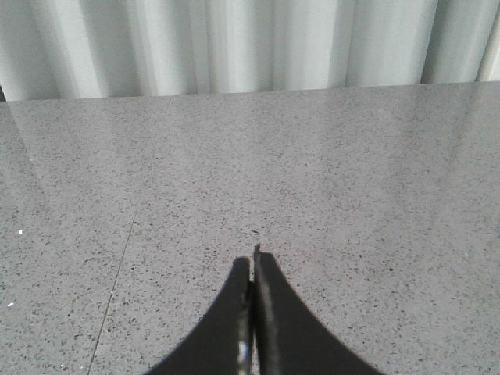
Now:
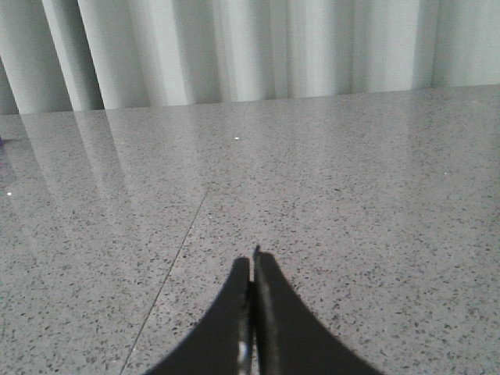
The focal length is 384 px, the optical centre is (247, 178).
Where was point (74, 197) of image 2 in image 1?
out of view
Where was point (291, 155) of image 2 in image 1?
[212, 181]
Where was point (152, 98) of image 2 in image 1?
[61, 87]
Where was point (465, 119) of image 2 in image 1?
[370, 133]
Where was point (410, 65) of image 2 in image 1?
[326, 64]
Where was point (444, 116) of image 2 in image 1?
[353, 128]
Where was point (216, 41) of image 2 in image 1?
[130, 30]
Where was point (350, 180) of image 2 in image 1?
[266, 216]
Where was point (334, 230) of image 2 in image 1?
hidden
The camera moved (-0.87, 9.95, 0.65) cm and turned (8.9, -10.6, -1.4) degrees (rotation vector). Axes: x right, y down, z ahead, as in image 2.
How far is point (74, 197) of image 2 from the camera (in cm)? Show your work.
In image 1: out of view, so can't triangulate
Depth: about 39.1 cm
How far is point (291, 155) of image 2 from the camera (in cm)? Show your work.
In image 1: (212, 181)
Lens distortion: small
Corrected for the turn = (212, 181) rotated by (-8.9, 10.6, 1.4) degrees = (283, 241)
Disparity in y = 241 - 155 = 86 px
Pixels from centre = 241 - 178 = 63 px
Depth = (focal length * move down - pixels from centre * move ahead) / disparity = (384 * 9.95 - 63 * 0.65) / 86 = (3820.8 - 40.95) / 86 = 3779.85 / 86 = 44.0 cm
